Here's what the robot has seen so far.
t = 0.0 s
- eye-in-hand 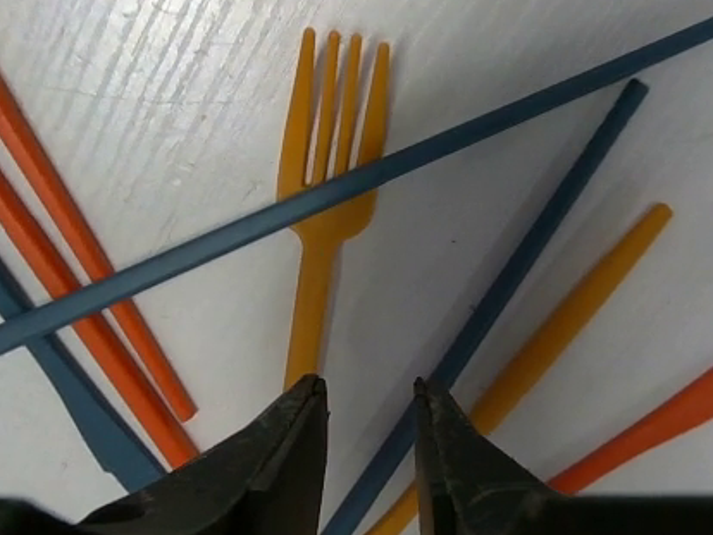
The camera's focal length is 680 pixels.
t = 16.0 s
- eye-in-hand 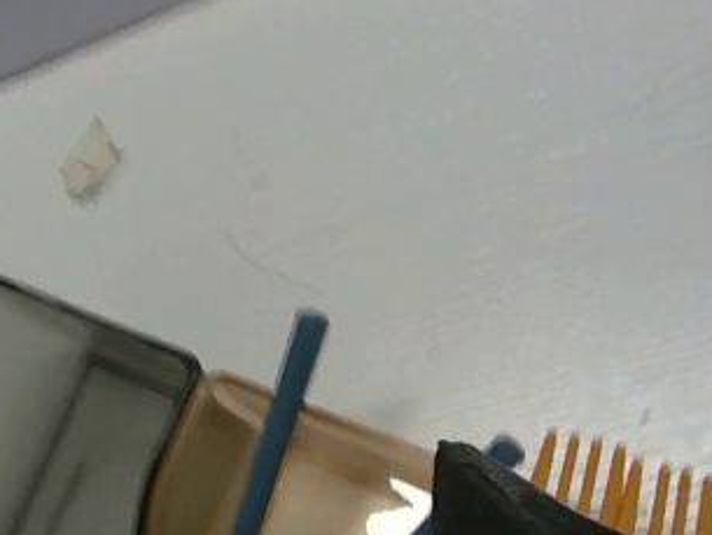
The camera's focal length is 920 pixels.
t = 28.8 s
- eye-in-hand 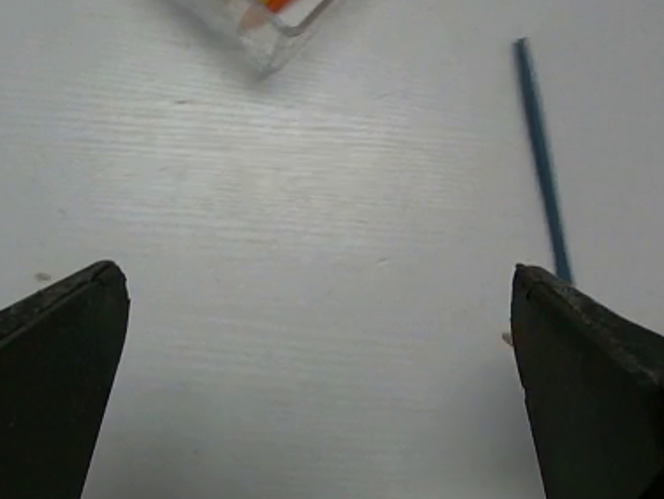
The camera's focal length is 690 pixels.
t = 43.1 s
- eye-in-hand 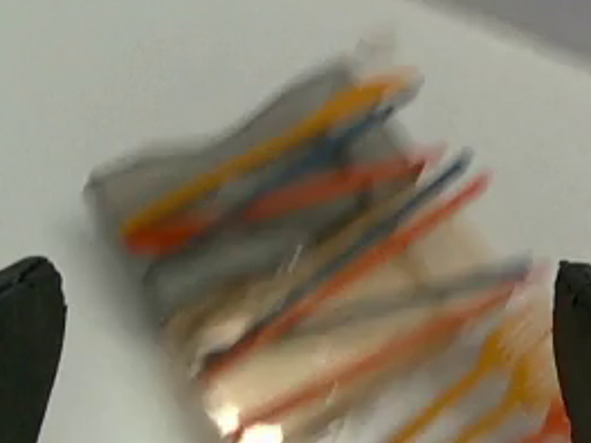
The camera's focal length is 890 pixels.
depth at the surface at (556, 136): 22.3 in
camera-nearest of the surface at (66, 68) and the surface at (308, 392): the surface at (308, 392)
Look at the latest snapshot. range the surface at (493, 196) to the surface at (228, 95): 6.9 in
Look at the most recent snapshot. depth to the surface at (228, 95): 21.4 in
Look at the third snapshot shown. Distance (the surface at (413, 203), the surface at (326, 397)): 4.1 in
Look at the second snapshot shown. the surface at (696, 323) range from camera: 10.9 in
